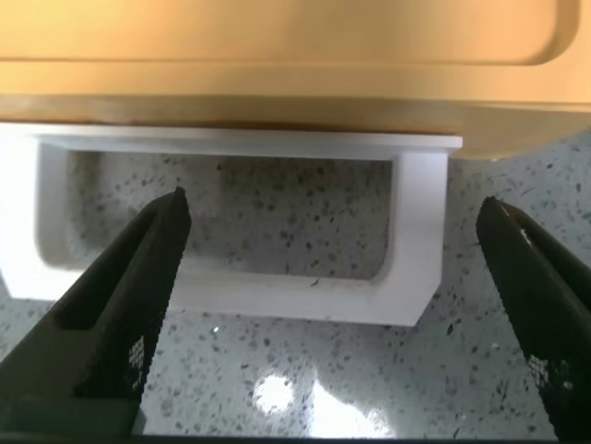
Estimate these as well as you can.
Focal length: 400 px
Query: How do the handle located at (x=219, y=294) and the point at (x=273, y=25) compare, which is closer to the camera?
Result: point at (x=273, y=25)
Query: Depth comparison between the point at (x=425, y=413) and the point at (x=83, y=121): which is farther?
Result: point at (x=425, y=413)
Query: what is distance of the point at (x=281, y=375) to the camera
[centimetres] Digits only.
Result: 16.6
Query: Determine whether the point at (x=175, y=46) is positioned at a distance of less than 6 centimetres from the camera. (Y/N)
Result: N
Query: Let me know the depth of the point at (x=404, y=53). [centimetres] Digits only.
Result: 8.8
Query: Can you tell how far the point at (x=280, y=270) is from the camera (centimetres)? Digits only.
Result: 16.6
